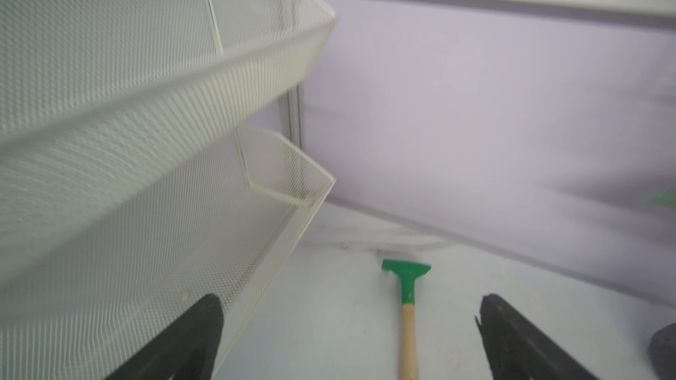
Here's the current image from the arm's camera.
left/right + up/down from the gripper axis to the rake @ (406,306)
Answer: right 73 millimeters and down 244 millimeters
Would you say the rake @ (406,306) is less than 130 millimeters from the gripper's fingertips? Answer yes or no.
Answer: no
